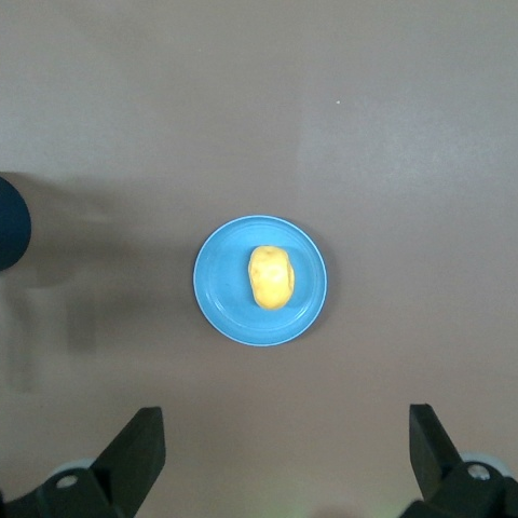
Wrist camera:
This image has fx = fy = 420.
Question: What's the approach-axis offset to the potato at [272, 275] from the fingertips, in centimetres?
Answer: Approx. 42.6 cm

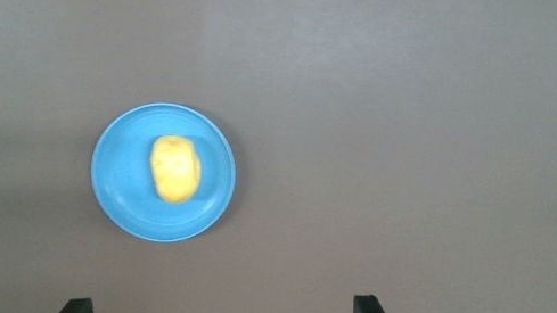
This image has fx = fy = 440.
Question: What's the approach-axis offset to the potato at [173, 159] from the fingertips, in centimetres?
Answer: Approx. 42.5 cm

